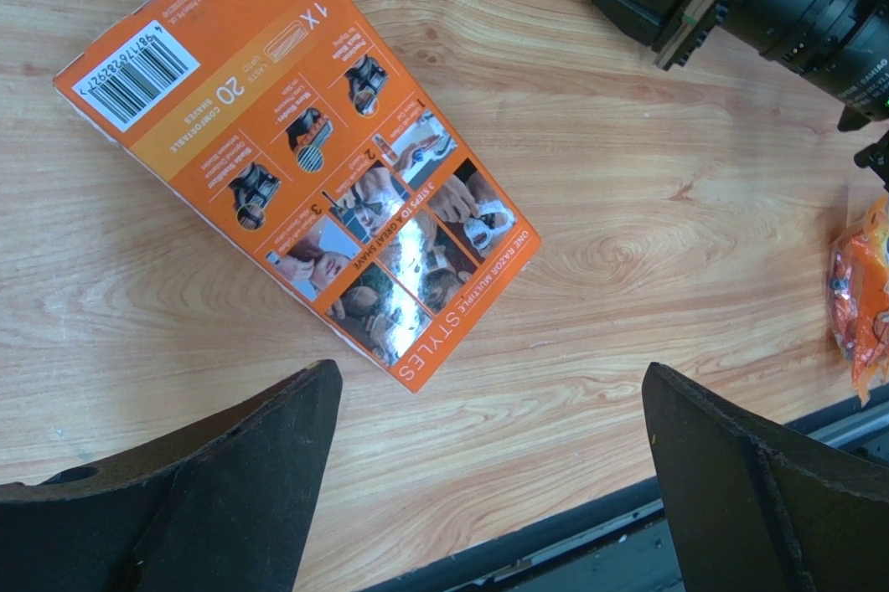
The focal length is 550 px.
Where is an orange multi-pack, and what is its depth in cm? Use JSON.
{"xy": [256, 95], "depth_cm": 19.8}
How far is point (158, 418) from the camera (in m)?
0.22
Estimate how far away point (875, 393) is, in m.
0.59
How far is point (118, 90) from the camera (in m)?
0.18
